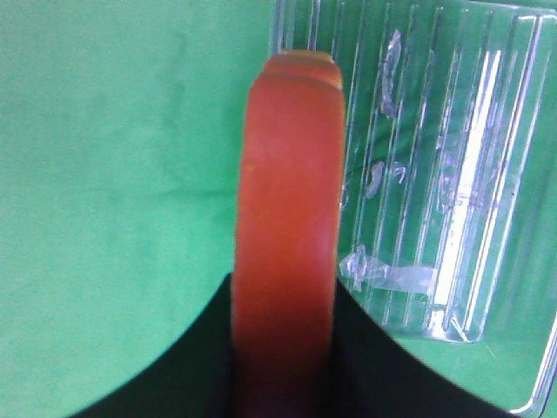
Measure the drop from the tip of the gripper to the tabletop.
The drop is 101 mm.
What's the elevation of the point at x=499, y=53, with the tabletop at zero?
Its height is 0 mm.
